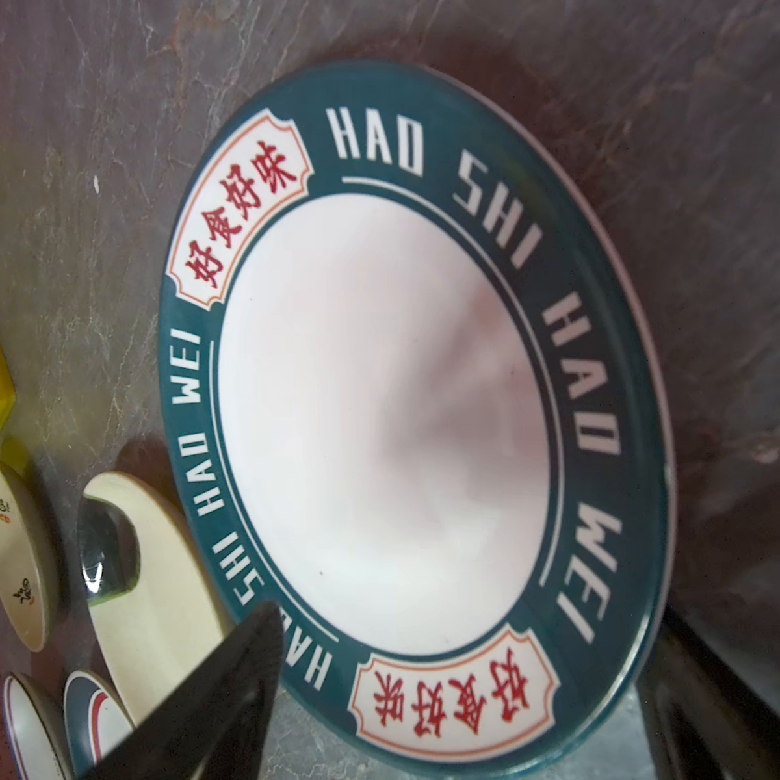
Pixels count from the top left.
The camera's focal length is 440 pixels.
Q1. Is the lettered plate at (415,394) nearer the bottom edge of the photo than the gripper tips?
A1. no

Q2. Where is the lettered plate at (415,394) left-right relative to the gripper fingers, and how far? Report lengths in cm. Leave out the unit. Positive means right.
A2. -0.9

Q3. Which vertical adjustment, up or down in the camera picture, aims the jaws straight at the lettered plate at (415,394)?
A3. up

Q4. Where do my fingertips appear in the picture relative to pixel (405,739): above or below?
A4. above

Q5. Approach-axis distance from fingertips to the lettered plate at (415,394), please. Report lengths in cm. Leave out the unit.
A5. 4.2

